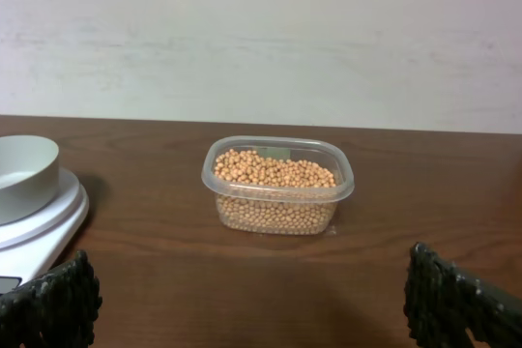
How close are the fingertips to the smooth pale bowl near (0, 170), distance-wise, in cm? 37.9 centimeters.
